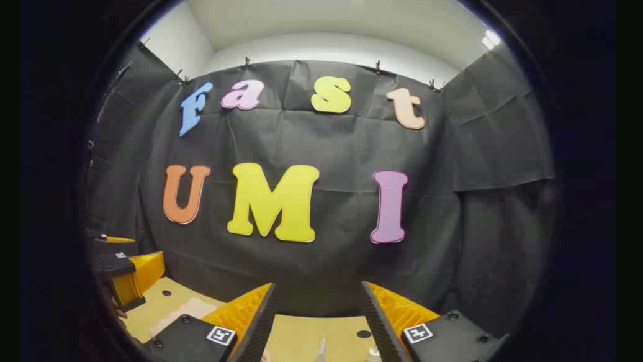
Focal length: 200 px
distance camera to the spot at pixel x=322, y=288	0.682 meters
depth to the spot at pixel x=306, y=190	0.747 meters
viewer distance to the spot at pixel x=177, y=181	0.731 meters
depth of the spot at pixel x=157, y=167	0.706 meters
